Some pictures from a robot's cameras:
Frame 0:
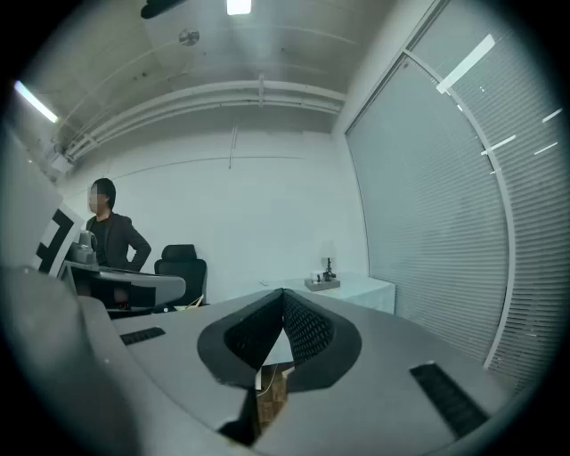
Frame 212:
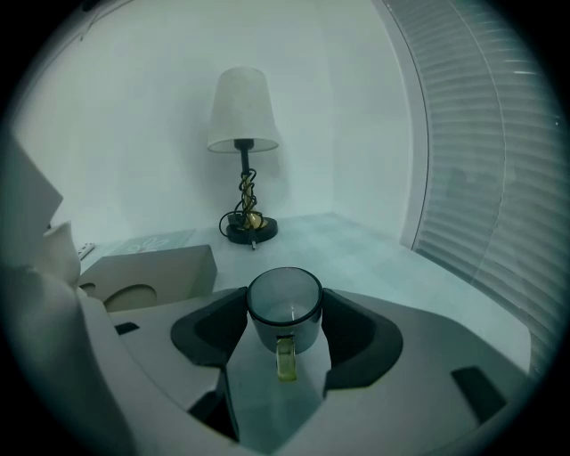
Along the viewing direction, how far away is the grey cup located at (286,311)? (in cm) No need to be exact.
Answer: Maybe 7 centimetres.
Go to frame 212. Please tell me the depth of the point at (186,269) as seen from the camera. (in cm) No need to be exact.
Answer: It's 12 centimetres away.
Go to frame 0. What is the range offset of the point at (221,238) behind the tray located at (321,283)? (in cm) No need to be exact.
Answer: The point at (221,238) is farther by 31 centimetres.
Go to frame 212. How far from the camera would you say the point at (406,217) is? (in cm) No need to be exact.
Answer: The depth is 23 centimetres.
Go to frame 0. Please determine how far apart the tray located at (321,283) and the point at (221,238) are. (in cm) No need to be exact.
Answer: approx 100 centimetres
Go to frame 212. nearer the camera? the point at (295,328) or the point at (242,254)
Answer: Going with the point at (295,328).
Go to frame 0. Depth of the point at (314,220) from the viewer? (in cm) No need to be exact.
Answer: Depth: 140 centimetres.
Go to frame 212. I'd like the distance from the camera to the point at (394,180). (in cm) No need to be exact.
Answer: Somewhere near 24 centimetres.
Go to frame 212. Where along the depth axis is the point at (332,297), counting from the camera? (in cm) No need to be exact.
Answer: I'd estimate 7 centimetres.
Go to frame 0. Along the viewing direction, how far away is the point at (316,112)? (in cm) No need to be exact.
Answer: It's roughly 168 centimetres from the lens.
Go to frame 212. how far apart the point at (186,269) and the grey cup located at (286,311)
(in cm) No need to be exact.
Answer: That's roughly 12 centimetres.
